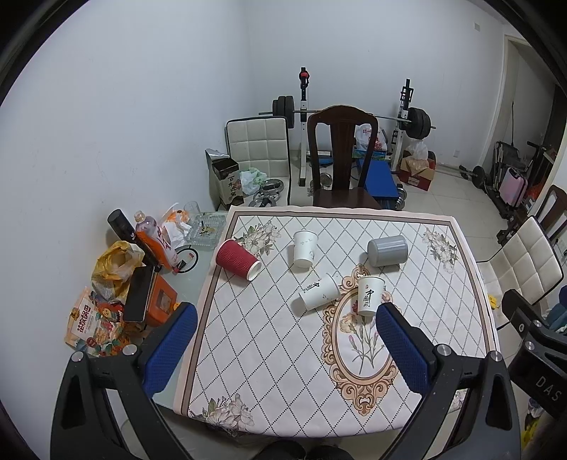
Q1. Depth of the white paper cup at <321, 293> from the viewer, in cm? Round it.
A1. The depth is 50 cm.

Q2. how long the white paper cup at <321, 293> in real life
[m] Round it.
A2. Estimated 0.09 m.

